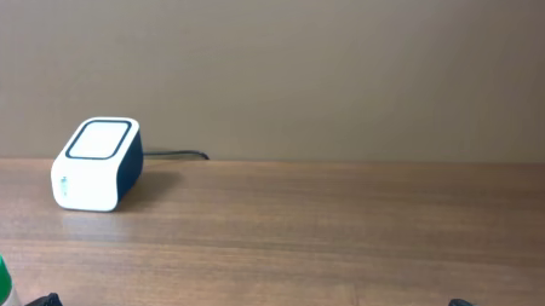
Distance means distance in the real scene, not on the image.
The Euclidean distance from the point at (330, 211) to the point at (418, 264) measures 5 inches.
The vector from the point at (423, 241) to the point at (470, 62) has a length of 11 inches.
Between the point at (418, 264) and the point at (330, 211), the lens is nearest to the point at (418, 264).
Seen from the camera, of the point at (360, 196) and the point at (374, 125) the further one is the point at (374, 125).
